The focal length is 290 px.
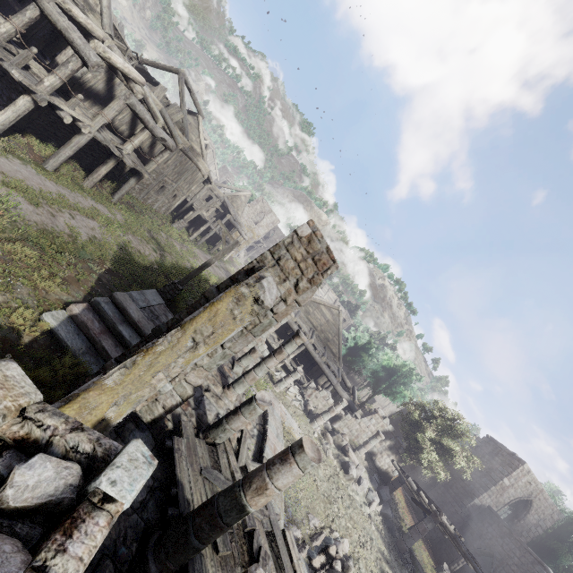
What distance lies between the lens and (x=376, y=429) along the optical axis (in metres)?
22.1

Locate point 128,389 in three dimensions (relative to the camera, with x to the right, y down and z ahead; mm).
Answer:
(-2465, 1599, 4469)

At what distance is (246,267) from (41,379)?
5.12 metres

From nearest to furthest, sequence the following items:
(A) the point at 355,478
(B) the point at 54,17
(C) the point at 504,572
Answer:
(B) the point at 54,17
(A) the point at 355,478
(C) the point at 504,572

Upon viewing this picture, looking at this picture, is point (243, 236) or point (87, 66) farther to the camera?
point (243, 236)

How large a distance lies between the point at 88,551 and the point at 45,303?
27.7 feet

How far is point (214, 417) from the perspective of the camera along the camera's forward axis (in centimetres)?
976

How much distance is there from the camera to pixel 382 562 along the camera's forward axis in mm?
13602

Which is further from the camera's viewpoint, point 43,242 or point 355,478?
point 355,478

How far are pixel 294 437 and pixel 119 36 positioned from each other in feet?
74.8

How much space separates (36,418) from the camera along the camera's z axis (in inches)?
83.0

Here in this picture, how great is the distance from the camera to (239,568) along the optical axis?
19.5 feet

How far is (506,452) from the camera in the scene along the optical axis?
83.5 feet

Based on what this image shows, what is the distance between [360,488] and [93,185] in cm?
2225

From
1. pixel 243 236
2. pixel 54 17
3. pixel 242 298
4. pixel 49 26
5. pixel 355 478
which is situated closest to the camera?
pixel 242 298

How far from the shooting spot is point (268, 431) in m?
11.9

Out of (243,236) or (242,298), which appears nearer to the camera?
(242,298)

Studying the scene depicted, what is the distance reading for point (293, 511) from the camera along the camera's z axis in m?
10.9

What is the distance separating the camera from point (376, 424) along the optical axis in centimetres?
2203

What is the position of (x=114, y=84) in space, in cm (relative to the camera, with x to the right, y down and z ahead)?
(-839, -983, 1395)

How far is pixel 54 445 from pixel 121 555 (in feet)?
13.1

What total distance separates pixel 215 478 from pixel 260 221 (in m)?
50.0

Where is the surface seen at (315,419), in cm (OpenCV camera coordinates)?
(193, 883, 1903)
